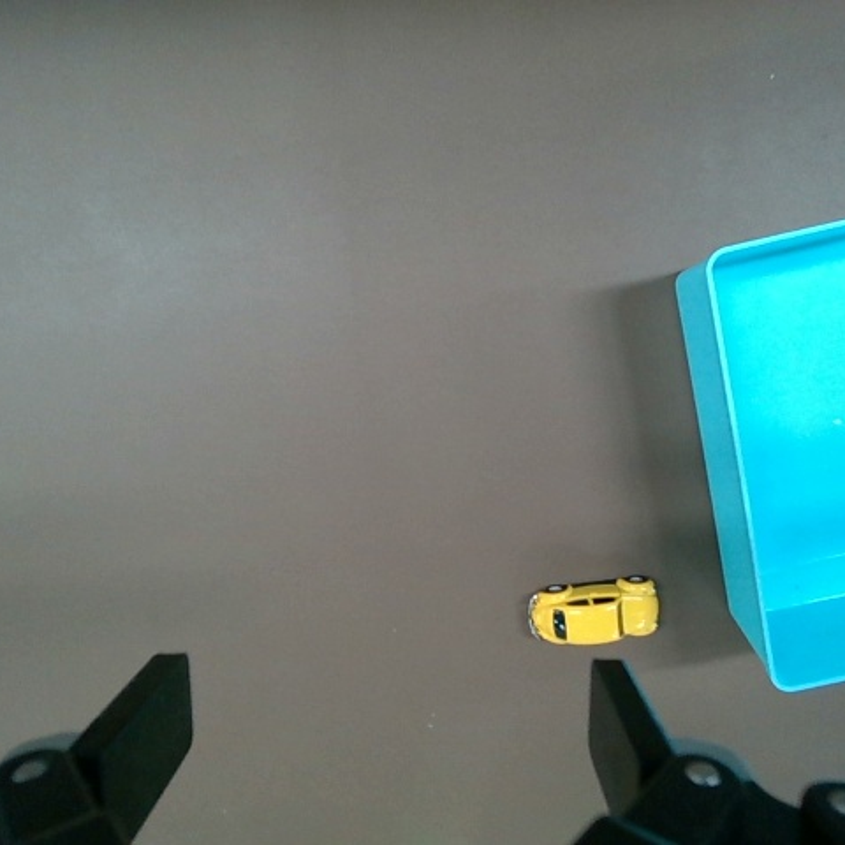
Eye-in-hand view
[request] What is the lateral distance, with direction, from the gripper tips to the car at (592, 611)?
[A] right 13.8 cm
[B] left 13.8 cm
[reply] [A] right 13.8 cm
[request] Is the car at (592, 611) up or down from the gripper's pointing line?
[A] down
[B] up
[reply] [A] down
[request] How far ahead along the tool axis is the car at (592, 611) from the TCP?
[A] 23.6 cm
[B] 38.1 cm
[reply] [B] 38.1 cm
